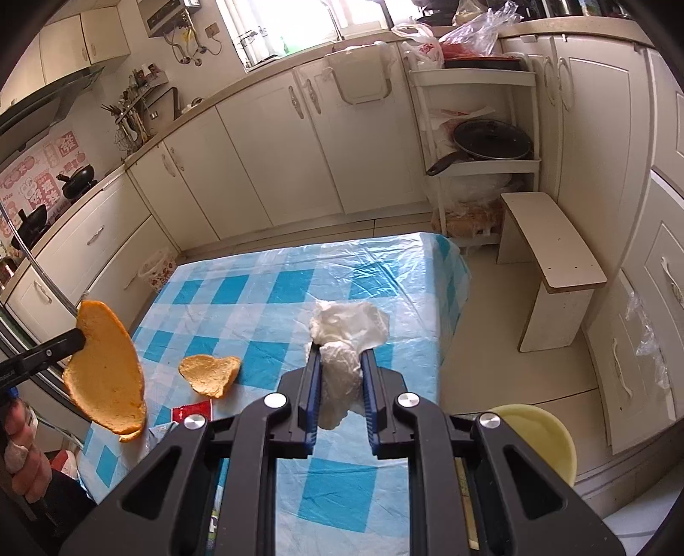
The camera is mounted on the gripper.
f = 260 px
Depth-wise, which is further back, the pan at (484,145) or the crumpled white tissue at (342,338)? The pan is the more distant one.
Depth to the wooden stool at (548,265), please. That's 41.8 centimetres.
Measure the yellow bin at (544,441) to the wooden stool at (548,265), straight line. That's roughly 34.0 centimetres.
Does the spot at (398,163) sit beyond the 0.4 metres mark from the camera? Yep
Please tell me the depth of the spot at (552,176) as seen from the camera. 53.5 centimetres or so.
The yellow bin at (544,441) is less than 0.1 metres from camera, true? Nope
